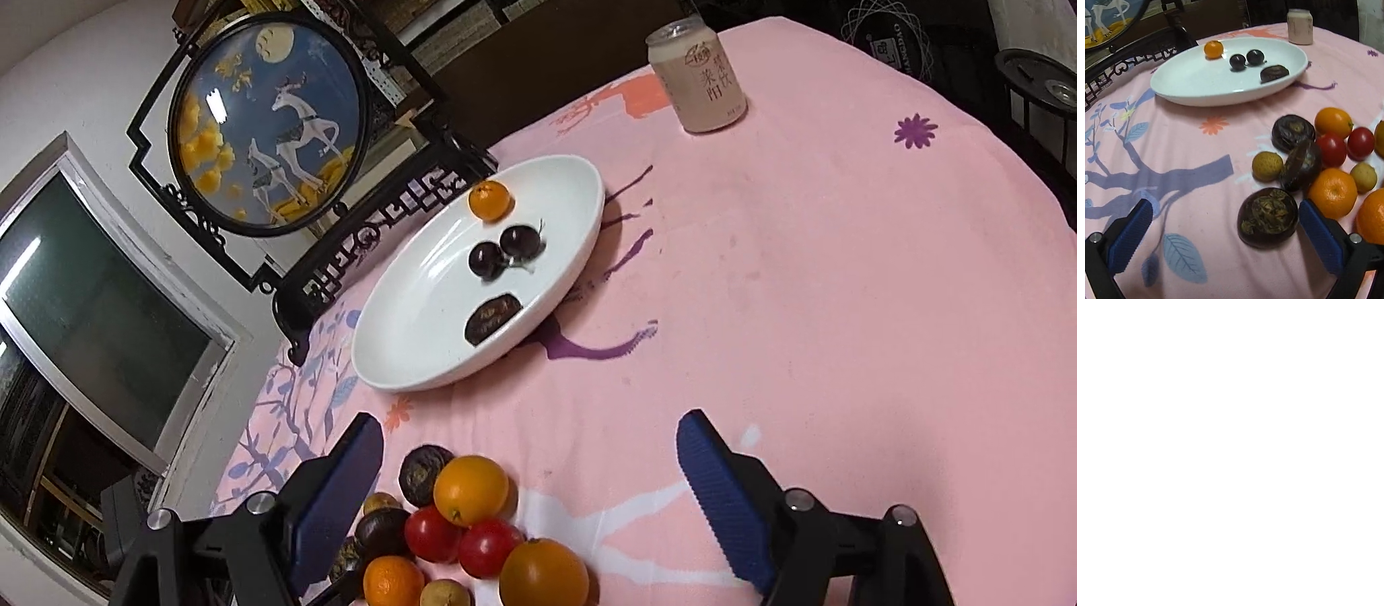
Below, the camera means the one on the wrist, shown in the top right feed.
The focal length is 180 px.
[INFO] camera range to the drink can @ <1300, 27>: 13.1in
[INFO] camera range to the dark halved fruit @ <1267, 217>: 4.0in
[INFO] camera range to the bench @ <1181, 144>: 7.5in
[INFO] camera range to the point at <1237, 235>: 4.7in
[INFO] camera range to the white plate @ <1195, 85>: 10.6in
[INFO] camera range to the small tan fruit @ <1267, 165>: 5.3in
